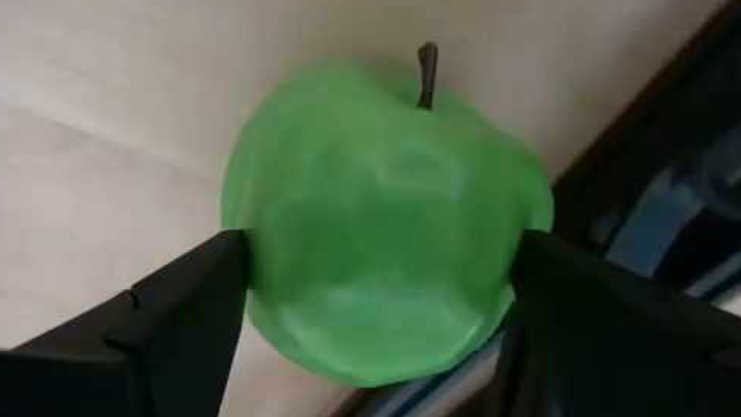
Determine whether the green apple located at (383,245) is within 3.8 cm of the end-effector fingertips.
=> Yes.
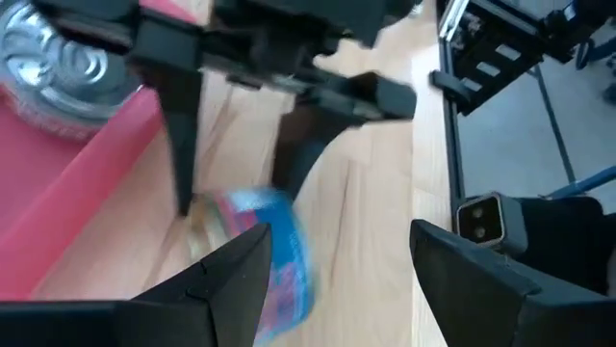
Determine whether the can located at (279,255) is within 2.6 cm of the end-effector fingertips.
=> No.
